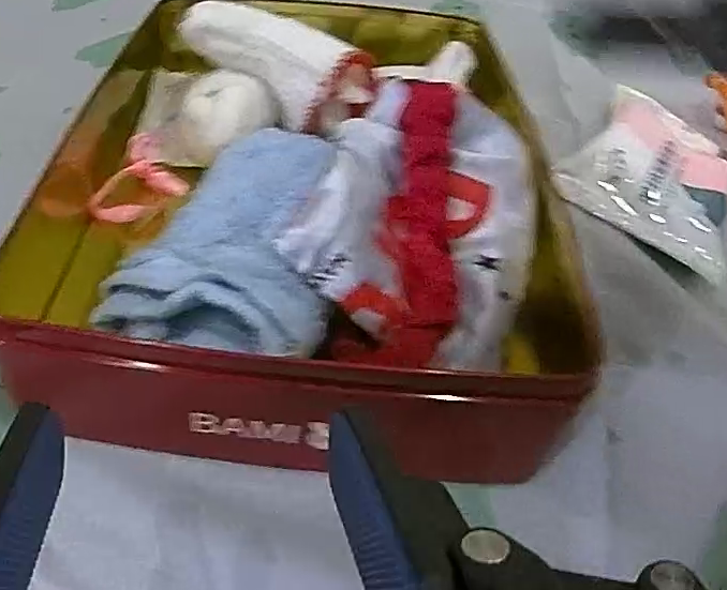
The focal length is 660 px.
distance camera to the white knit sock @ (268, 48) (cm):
26.8
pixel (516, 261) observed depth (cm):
23.1
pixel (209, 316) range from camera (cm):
19.0
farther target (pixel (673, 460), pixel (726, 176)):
pixel (726, 176)
